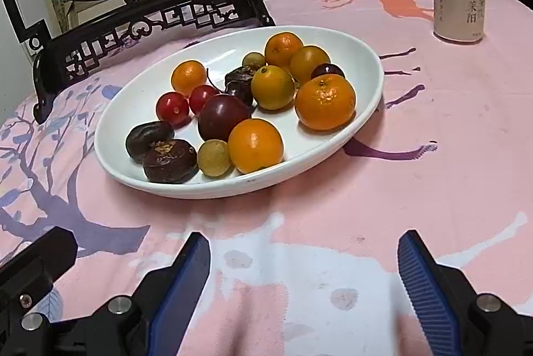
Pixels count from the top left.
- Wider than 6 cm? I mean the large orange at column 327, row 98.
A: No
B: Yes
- A
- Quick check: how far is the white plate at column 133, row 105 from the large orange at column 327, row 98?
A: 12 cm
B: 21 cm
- B
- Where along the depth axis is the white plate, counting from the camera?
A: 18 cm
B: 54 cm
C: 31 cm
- C
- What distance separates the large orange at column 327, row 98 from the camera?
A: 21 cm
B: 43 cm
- A
